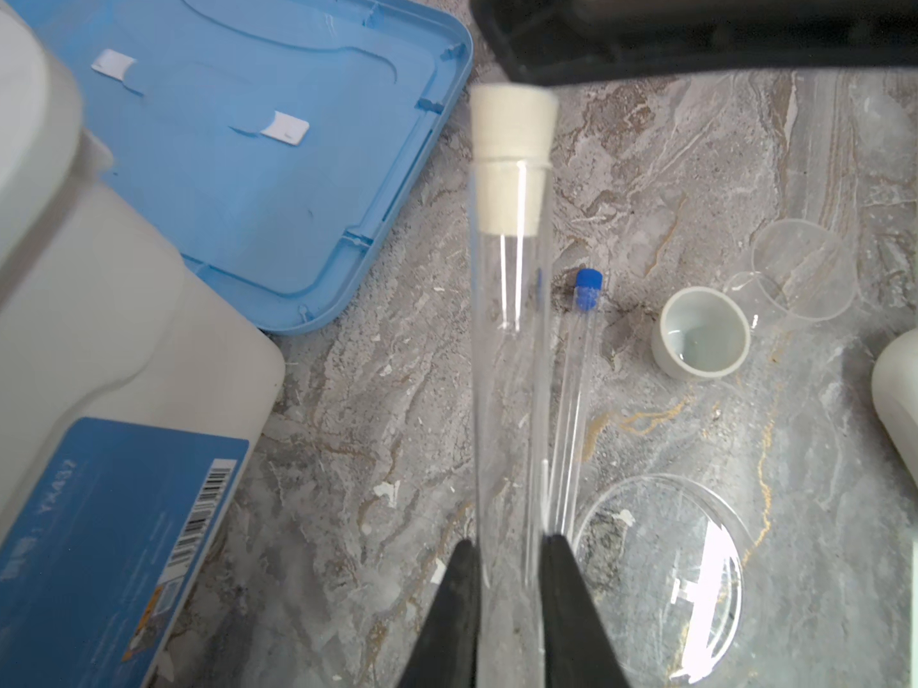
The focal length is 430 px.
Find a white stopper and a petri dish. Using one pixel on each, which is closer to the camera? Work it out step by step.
White stopper: pixel (511, 108), depth ≈ 7.2 cm
Petri dish: pixel (660, 537), depth ≈ 21.8 cm
Compare the depths: 7.2 < 21.8
Closer to the camera: white stopper
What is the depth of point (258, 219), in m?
0.266
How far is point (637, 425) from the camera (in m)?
0.236
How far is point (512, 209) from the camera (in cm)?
7.6
